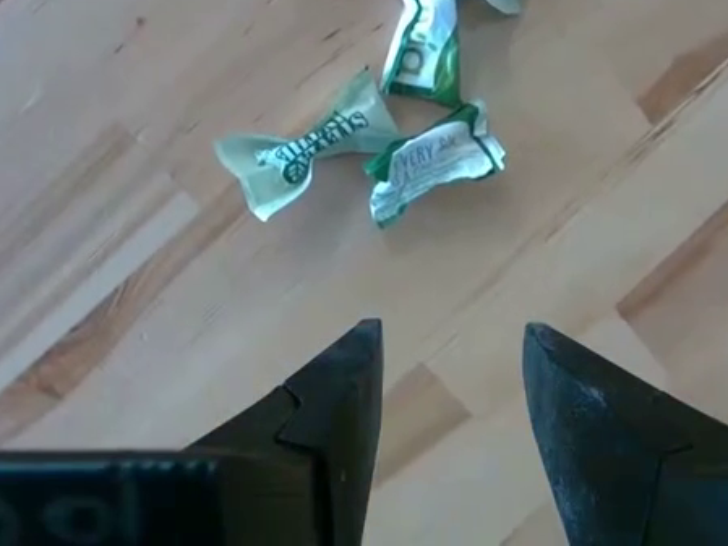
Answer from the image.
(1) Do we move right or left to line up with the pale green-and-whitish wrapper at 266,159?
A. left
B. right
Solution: A.
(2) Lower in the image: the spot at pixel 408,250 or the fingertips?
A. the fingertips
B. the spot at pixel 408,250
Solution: A.
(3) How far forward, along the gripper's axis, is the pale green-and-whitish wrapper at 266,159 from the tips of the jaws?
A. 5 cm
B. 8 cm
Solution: B.
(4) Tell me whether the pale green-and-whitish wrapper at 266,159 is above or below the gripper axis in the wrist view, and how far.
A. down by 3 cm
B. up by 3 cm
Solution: B.
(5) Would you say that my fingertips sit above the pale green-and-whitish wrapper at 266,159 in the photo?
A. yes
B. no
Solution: B.
